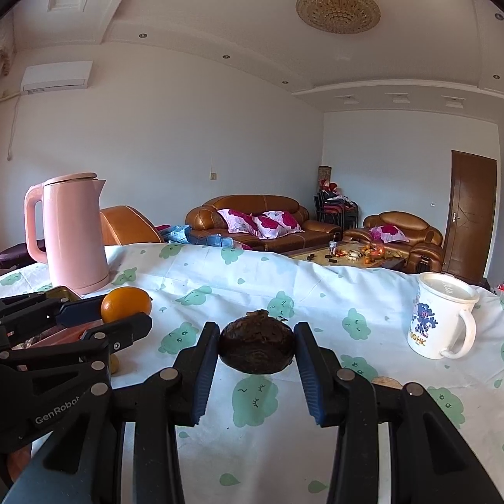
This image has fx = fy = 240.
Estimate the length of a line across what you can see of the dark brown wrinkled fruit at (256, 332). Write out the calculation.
Actual size ≈ 3.2 cm
Endpoints: (256, 310), (256, 374)
Apparent size = 374 - 310 = 64 px
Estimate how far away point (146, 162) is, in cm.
225.3
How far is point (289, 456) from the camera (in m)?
0.137
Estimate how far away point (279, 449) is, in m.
0.144
